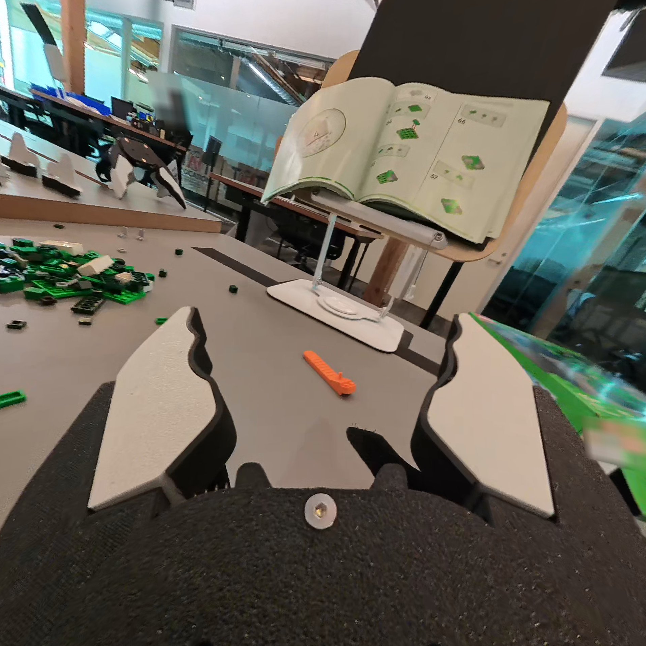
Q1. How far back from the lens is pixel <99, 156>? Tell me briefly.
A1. The z-distance from the camera to pixel <99, 156> is 3455 mm.

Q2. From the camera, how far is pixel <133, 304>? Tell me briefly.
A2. Pixel <133, 304> sits 281 mm from the camera.

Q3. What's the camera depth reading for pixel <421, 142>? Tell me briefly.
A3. The distance between the lens and pixel <421, 142> is 358 mm.

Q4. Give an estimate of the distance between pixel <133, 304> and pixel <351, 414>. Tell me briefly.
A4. The distance separating pixel <133, 304> and pixel <351, 414> is roughly 245 mm.

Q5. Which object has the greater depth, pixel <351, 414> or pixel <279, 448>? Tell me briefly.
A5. Out of pixel <351, 414> and pixel <279, 448>, the one further from the camera is pixel <351, 414>.

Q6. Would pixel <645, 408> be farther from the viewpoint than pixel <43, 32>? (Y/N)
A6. N.

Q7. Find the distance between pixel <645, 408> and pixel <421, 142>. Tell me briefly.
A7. The distance separating pixel <645, 408> and pixel <421, 142> is roughly 407 mm.

